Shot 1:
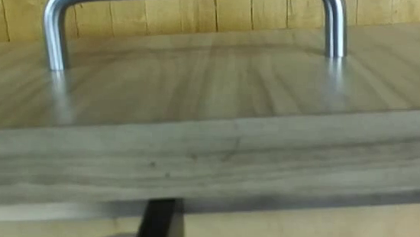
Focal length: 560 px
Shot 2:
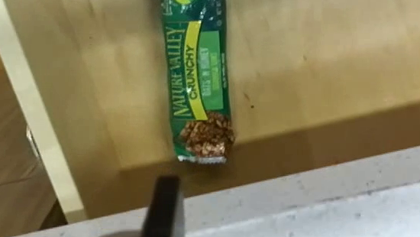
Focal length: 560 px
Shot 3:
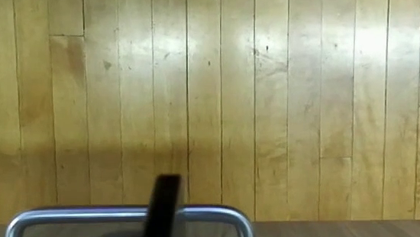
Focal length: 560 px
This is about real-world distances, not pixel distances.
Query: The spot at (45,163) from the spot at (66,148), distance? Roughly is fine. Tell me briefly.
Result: Best guess: 4 cm.
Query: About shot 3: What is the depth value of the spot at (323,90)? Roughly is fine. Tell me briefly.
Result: Looks like 94 cm.
